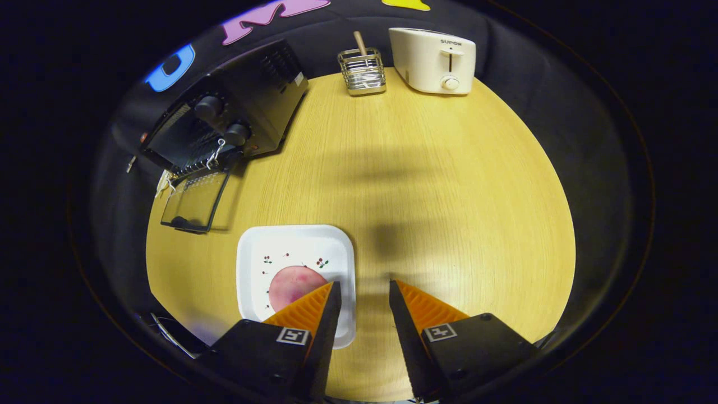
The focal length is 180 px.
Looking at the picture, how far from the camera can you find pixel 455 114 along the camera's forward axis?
0.780 ft

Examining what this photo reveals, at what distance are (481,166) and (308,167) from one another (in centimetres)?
23.6

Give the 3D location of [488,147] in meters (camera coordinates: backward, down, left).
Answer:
(-0.210, -0.103, -0.182)

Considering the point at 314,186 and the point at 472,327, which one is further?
the point at 314,186

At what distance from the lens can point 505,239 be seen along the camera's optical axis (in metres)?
0.16

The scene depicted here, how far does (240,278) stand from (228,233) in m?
0.09

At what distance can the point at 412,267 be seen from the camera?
175 millimetres

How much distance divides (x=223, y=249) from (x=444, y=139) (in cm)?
38.4

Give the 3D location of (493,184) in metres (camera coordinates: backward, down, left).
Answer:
(-0.191, -0.036, -0.166)

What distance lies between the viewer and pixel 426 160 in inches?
8.56

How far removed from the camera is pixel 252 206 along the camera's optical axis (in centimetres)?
23.5

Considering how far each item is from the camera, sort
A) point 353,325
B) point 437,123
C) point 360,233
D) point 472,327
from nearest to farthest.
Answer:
point 472,327 < point 353,325 < point 360,233 < point 437,123

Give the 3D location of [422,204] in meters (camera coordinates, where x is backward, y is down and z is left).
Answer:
(-0.198, -0.006, -0.066)

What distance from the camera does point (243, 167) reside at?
0.857 feet

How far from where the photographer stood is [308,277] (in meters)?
0.17

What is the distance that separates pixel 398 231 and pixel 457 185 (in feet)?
0.32

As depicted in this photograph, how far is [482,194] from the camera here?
0.19 meters

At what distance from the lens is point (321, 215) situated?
214 millimetres

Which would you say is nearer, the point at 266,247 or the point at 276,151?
the point at 266,247

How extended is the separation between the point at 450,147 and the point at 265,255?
0.29m

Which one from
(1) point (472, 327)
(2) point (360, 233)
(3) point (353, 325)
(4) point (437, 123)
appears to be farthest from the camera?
(4) point (437, 123)

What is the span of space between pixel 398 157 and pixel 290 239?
17.6 centimetres
